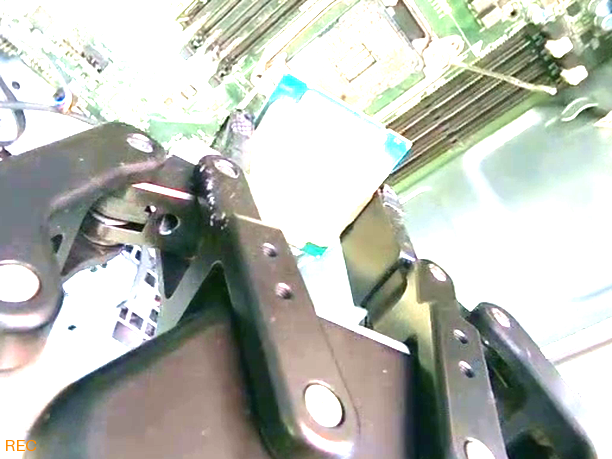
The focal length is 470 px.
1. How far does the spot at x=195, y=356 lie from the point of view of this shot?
~0.068m
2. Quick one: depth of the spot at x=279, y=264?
~0.084m
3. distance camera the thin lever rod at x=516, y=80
~0.269m
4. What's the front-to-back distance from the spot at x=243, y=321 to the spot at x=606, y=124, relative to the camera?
~0.171m
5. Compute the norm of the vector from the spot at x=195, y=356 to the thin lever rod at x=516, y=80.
~0.263m
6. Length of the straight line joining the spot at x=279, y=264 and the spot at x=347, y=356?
~0.020m
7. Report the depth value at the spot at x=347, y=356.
~0.084m
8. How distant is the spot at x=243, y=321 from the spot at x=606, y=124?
~0.246m
